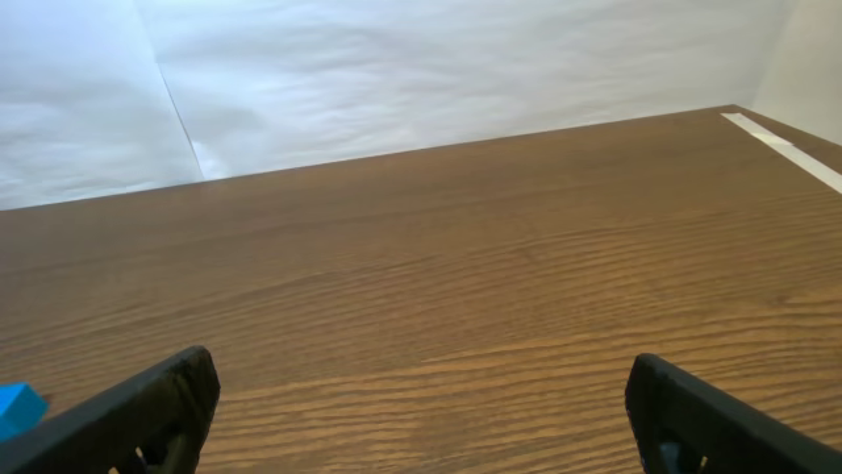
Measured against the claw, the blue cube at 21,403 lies left.
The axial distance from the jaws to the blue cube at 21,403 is 0.092 metres.
